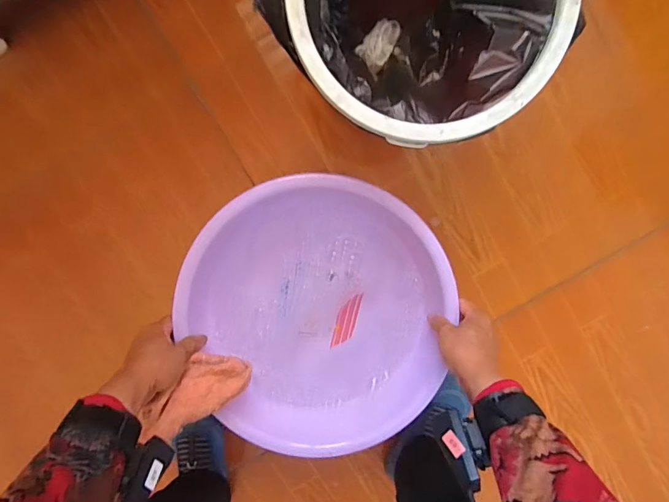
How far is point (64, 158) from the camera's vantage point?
0.735 metres

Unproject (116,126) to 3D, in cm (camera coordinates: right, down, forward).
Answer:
(-36.7, -20.9, 74.0)

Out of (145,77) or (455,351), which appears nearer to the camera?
(455,351)

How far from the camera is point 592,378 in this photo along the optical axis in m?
0.816

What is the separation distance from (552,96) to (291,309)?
1.766 feet

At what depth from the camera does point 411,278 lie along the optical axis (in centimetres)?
60.9

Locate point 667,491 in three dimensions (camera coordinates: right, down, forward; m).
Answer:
(0.658, 0.475, 0.867)

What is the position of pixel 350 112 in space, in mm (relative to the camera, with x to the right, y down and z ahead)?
(15, -135, 427)

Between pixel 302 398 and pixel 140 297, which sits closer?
pixel 302 398

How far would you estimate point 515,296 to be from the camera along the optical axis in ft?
2.562

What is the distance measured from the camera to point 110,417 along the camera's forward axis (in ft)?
1.242

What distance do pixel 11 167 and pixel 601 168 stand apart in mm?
1000

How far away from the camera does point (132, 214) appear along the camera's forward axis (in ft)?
2.526

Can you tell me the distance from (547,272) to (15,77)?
95.0 cm

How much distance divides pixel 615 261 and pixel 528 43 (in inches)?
20.20

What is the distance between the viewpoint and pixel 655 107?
29.95 inches

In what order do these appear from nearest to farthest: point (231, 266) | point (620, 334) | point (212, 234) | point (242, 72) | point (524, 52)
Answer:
point (524, 52), point (212, 234), point (231, 266), point (242, 72), point (620, 334)

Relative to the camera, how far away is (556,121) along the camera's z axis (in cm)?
72.3

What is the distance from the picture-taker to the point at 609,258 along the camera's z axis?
782mm

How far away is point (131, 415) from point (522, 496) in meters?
0.343

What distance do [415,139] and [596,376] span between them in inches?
25.73

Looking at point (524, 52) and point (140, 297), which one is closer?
point (524, 52)

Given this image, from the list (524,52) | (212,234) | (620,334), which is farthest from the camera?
(620,334)
